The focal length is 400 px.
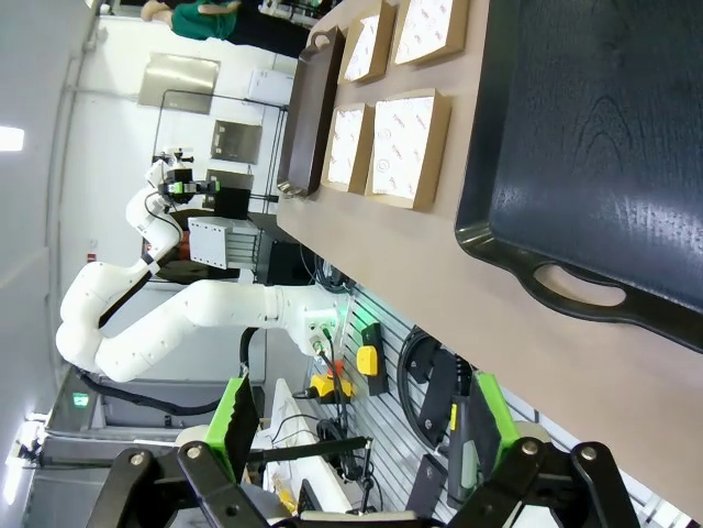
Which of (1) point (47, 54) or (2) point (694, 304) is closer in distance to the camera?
(2) point (694, 304)

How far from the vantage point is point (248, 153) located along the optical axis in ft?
13.129

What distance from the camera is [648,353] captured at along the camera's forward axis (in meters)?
0.219

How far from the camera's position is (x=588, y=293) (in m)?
0.263

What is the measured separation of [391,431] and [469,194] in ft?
1.871

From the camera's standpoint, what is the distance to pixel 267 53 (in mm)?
3726

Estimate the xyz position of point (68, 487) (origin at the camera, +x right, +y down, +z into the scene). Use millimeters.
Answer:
(-2140, 1621, 2130)

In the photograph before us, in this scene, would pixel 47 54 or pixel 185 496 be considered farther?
pixel 47 54

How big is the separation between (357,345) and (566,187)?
68.4 cm

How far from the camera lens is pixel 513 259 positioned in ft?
1.061

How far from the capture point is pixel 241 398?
12.7 cm

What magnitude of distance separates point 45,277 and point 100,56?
7.453ft

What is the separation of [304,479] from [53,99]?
359.0 centimetres

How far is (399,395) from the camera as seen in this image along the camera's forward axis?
0.732 m

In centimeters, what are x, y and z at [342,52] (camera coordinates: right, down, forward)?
(-2.1, -46.4, 75.2)

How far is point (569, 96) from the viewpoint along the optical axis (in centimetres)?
28.0

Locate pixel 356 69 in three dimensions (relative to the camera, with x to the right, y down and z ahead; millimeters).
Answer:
(7, -355, 636)

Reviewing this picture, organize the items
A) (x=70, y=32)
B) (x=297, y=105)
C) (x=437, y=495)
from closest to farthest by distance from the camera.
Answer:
(x=437, y=495), (x=297, y=105), (x=70, y=32)

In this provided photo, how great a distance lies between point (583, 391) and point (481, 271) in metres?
0.160

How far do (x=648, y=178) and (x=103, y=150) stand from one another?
4280mm

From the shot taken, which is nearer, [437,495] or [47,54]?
[437,495]

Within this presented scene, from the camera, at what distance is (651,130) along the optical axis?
21.3 centimetres

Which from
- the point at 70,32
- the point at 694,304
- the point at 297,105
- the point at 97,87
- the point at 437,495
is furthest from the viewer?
the point at 97,87
